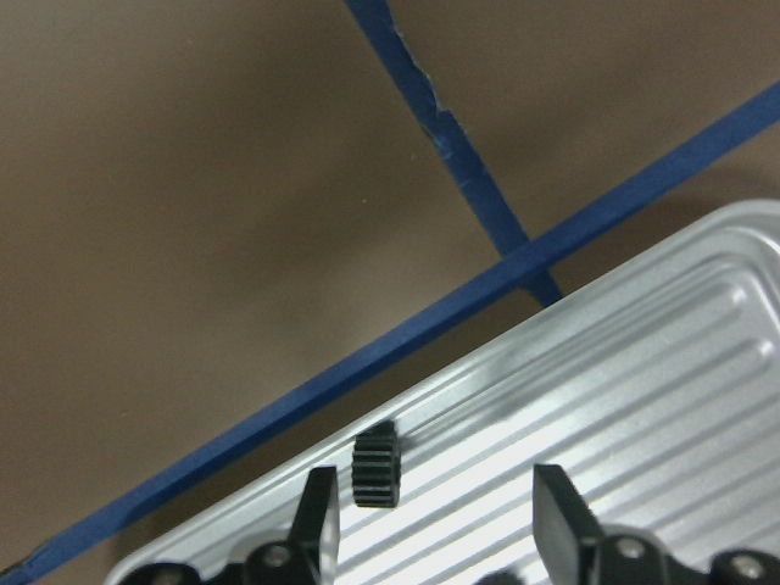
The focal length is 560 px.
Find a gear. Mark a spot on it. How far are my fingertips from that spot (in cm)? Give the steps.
Where the fingertips would meet: pixel (435, 500), depth ~ 16.0 cm
Gear: pixel (378, 451), depth ~ 16.8 cm
Forward = object depth - fingertip depth = 16.8 - 16.0 = 0.8 cm
Right of the fingertips ~ -1.6 cm
Down from the fingertips ~ -1.1 cm
Total distance = sqrt(forward**2 + right**2 + down**2) = sqrt(0.8**2 + (-1.6)**2 + (-1.1)**2) = 2.1 cm
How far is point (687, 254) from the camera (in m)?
0.17
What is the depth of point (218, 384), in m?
0.18
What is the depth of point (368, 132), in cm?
17.0
